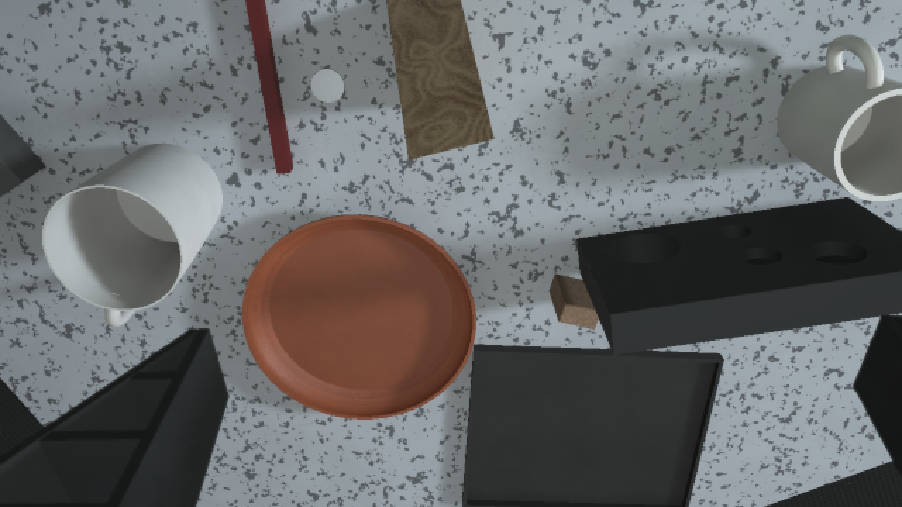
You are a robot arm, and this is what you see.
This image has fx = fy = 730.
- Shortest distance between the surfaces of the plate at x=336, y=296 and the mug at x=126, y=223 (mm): 42
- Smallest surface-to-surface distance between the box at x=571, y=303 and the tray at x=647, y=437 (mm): 49
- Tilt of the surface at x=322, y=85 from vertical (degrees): 90
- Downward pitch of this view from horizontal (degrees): 66
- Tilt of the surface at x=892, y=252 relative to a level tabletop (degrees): 90
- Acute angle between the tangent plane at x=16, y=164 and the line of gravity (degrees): 1
